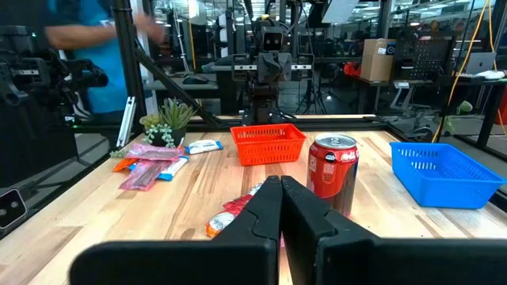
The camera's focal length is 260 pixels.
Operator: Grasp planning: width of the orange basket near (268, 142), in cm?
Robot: 14.1
